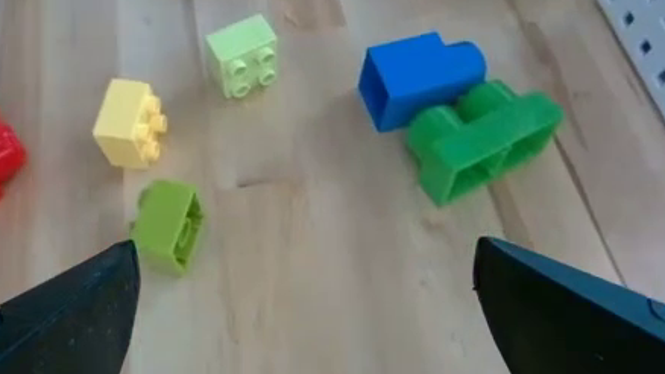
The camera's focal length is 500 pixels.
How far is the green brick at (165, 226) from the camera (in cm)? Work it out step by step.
True size ≈ 3.8 cm
Endpoints: (154, 267), (178, 181)
Apparent size = sqrt((178 - 154)^2 + (267 - 181)^2) = 89 px
Depth = focal length * true size / apparent size = 500 * 3.8 / 89 = 21.3 cm
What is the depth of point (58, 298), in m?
0.08
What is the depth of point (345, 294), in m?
0.22
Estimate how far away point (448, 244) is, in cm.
23.2
